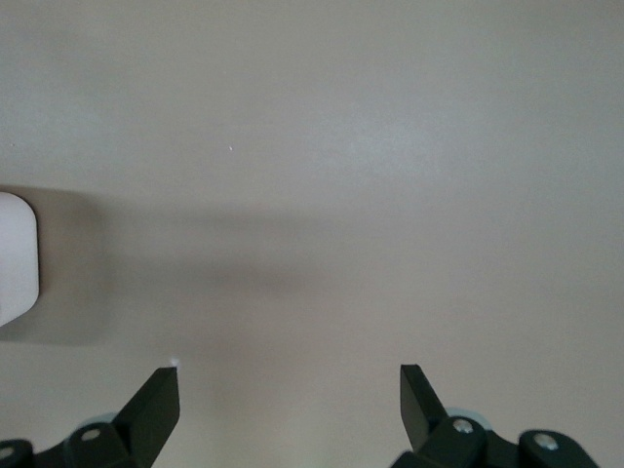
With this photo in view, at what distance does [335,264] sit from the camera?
23.30 inches

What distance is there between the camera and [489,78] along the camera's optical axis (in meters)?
0.543

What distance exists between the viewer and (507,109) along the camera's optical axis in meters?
0.549

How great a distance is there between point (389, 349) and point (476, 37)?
48.7cm

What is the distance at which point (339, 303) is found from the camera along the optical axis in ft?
1.974

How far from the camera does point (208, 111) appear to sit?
0.560m

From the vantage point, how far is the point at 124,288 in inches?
23.86

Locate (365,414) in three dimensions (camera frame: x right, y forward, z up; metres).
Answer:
(0.085, 0.631, -0.302)

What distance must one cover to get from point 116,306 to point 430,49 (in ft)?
2.055

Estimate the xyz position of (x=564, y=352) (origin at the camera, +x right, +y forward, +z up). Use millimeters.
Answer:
(405, 605, -190)

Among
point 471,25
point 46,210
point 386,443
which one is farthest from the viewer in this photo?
point 386,443

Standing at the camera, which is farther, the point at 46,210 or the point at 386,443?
the point at 386,443

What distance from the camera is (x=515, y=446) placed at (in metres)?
0.102

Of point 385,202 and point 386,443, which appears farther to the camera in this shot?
point 386,443

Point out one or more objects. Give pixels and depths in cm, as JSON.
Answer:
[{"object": "box", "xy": [18, 258], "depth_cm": 53.8}]

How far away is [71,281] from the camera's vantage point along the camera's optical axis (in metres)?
0.606

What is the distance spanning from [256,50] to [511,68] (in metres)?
0.369

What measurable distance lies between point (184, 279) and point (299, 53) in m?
0.387
